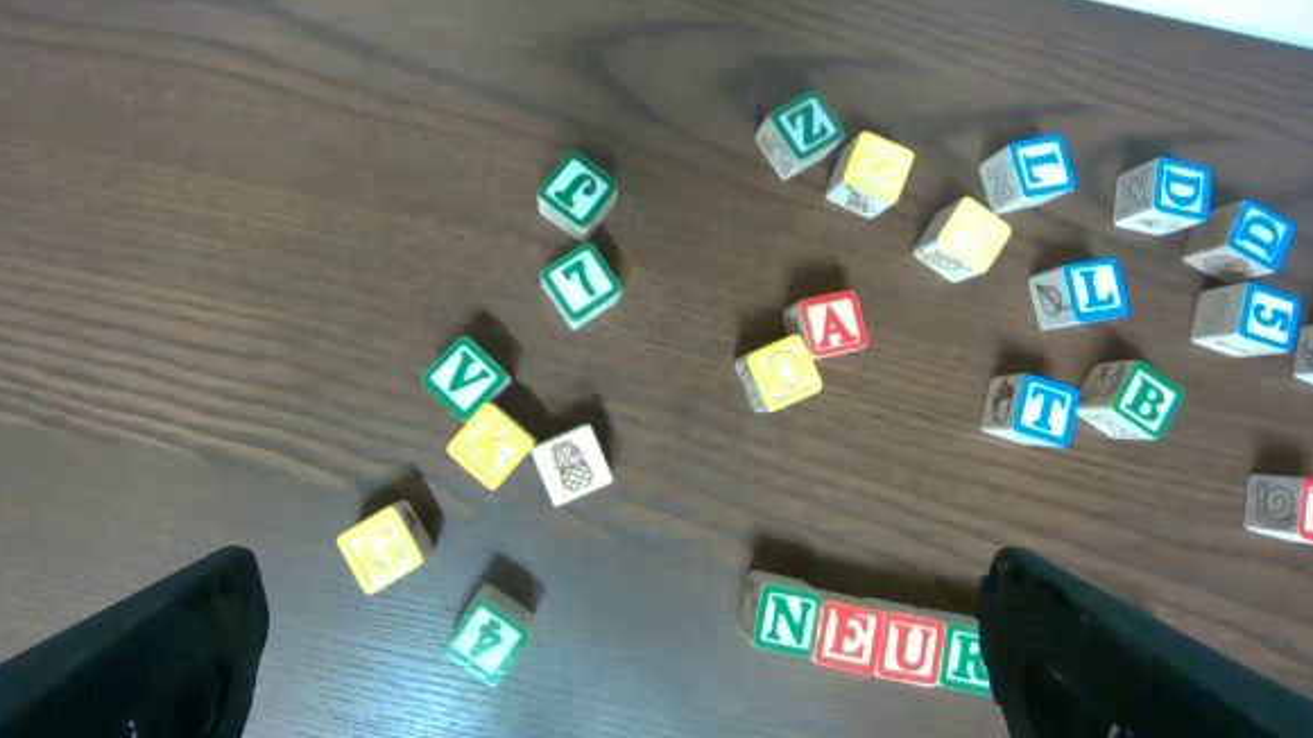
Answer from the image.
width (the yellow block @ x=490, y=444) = 0.030 meters
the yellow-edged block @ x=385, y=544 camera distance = 0.335 meters
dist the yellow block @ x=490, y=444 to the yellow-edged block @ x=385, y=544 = 0.065 meters
